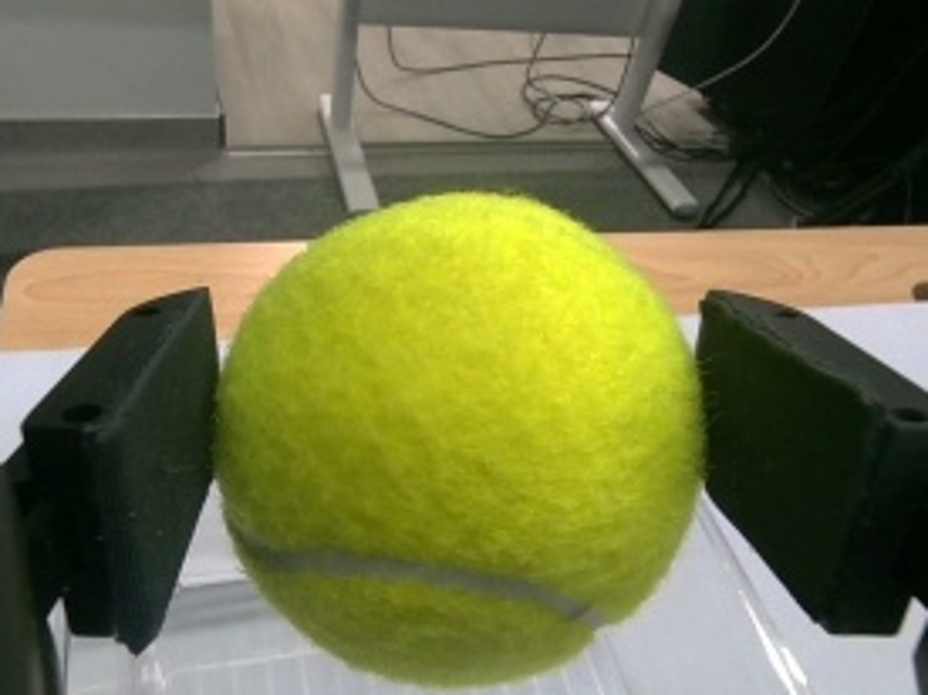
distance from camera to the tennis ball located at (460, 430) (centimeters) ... 7
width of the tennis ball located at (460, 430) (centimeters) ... 5
